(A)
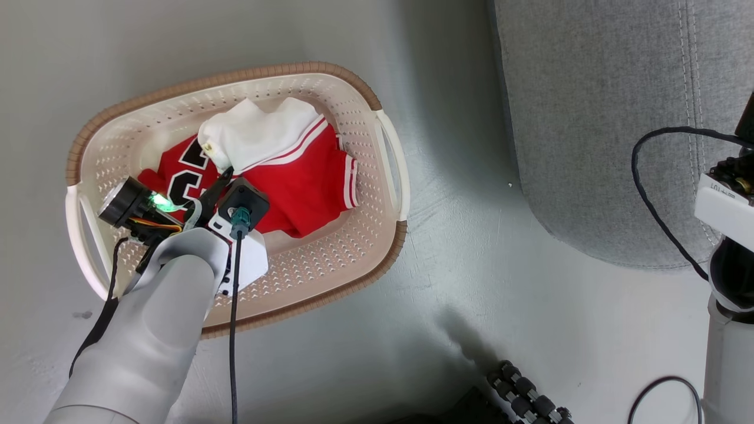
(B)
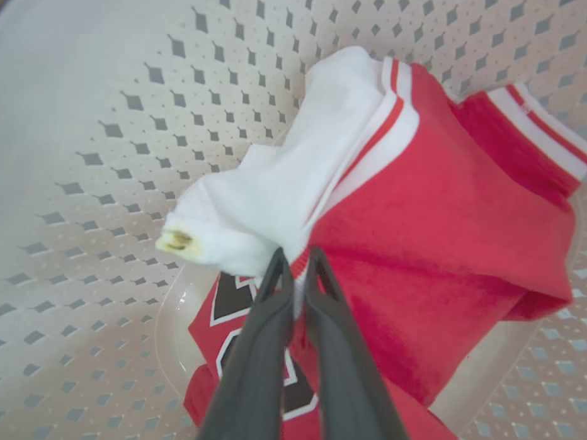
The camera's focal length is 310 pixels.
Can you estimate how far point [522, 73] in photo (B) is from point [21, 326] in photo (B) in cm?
26.9
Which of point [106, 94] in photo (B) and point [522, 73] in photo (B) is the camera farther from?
point [522, 73] in photo (B)
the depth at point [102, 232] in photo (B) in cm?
16.0
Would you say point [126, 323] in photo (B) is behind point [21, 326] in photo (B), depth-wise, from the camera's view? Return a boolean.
True
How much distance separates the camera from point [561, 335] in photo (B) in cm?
13.6
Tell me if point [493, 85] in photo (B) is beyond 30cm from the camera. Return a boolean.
False
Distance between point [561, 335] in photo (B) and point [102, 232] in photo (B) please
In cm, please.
23.5
